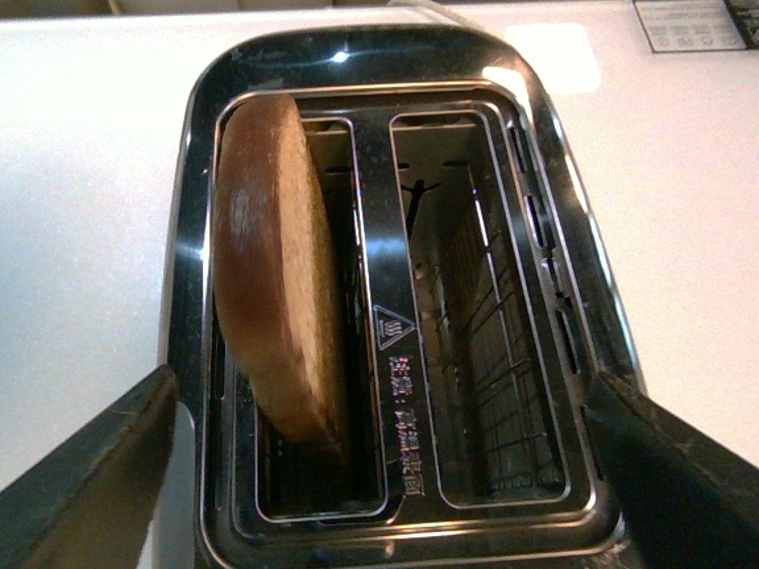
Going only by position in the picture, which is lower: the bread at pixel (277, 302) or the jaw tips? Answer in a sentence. In the picture, the jaw tips appear lower than the bread at pixel (277, 302).
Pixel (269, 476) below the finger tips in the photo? Yes.
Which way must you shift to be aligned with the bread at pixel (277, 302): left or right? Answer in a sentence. The bread at pixel (277, 302) is positioned to the gripper's left.
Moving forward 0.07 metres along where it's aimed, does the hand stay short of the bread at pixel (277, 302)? No.
